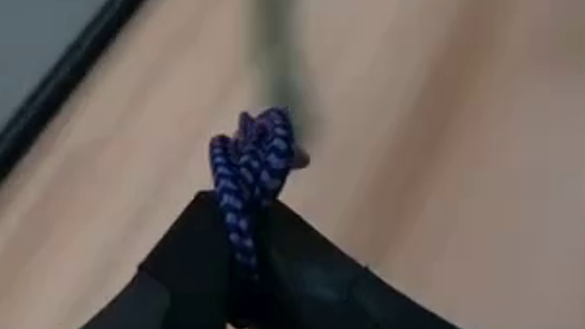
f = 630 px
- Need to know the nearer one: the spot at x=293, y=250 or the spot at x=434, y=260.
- The spot at x=293, y=250.
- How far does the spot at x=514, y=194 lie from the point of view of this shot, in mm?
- 342 mm.
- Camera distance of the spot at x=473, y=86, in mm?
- 387 mm.
